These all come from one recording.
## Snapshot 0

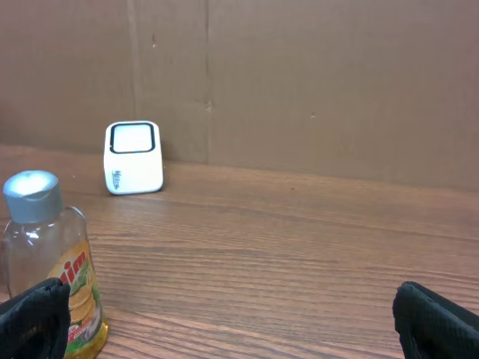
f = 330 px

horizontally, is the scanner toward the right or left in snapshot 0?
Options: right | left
left
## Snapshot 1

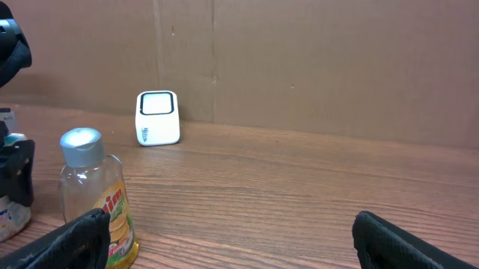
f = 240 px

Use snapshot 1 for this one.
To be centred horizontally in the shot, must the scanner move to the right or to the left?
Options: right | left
right
